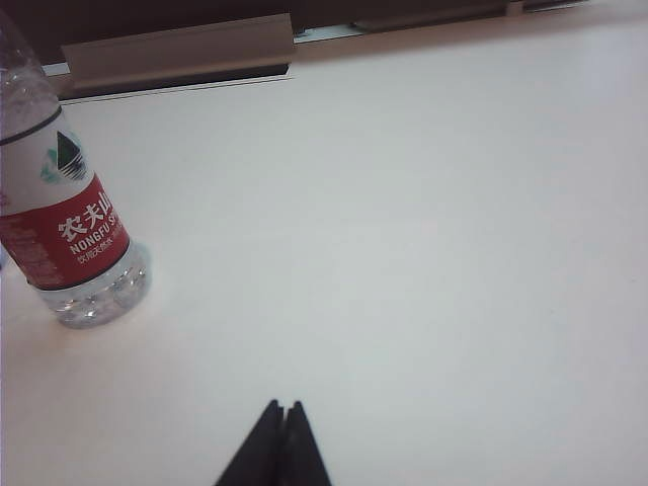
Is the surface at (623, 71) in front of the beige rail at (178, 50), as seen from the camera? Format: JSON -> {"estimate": true}
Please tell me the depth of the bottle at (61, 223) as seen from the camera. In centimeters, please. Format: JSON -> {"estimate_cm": 24.4}
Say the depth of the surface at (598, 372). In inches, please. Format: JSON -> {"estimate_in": 8.5}
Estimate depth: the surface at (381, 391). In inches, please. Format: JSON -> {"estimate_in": 8.8}
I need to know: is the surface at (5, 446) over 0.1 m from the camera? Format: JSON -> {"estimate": true}
